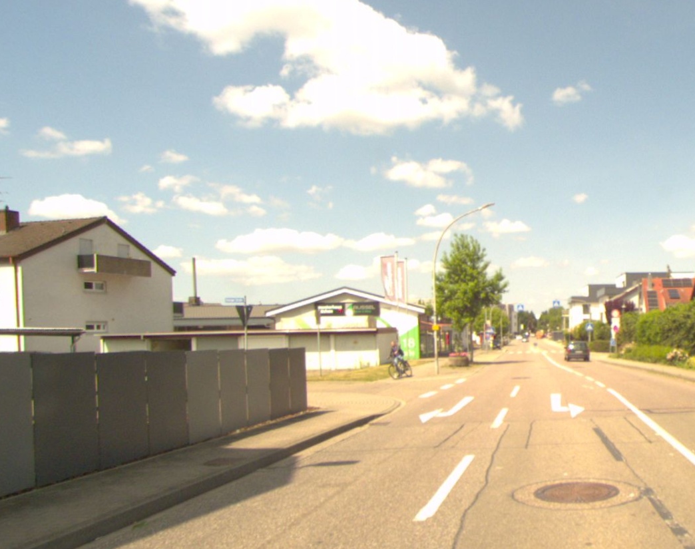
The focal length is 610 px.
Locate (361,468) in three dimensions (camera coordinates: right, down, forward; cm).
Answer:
(25, 268, 856)

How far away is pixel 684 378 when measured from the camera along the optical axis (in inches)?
774

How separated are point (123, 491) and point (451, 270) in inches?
1323

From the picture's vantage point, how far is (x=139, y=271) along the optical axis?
49.4m

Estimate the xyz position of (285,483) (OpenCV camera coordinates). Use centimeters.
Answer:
(-69, 268, 817)

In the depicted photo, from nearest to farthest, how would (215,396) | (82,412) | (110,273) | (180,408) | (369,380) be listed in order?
(82,412) → (180,408) → (215,396) → (369,380) → (110,273)

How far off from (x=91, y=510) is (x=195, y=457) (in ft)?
9.33

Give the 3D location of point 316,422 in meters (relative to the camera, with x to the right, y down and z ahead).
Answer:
(-0.50, 3.12, 13.33)

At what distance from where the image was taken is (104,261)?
4725 centimetres

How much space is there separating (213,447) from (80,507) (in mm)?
3520

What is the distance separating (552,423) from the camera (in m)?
11.3

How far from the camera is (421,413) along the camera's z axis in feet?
48.9

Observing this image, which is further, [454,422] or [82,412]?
[454,422]

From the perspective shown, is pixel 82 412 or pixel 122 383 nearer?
pixel 82 412

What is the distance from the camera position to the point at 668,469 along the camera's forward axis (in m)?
6.59

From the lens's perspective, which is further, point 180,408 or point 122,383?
point 180,408

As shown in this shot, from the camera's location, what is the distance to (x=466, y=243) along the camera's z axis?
129ft

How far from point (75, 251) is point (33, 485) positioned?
42.3m

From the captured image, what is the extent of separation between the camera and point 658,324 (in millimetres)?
32409

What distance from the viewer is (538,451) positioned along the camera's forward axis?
8613 mm

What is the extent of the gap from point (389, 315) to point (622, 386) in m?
35.2

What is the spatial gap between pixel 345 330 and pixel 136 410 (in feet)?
96.2

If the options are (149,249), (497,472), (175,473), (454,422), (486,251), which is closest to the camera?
(497,472)
